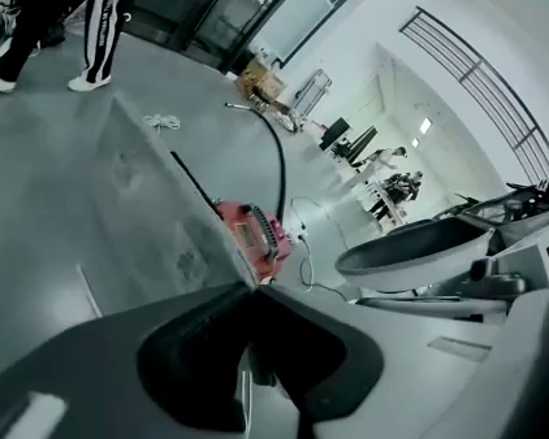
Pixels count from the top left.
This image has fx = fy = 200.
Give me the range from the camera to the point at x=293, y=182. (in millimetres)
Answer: 1905 millimetres.
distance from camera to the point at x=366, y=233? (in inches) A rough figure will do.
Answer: 113 inches.
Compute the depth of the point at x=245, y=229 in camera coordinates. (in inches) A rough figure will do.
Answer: 18 inches.
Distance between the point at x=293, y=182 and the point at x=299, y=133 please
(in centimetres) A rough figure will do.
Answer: 191 centimetres.
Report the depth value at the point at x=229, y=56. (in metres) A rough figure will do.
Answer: 2.14 metres.
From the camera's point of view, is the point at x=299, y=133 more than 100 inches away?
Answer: Yes.
